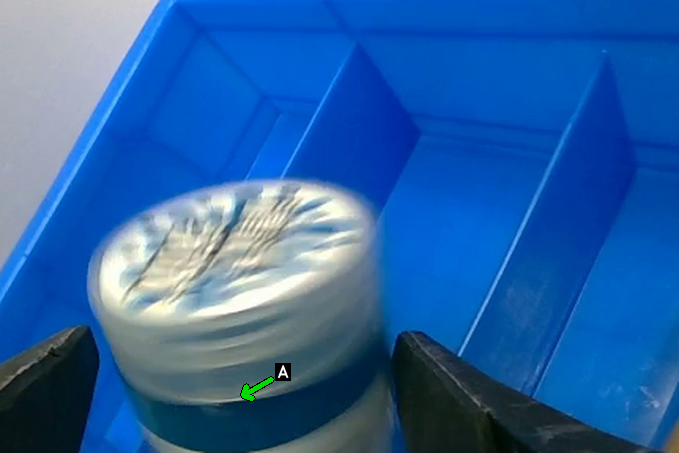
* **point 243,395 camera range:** 12 centimetres.
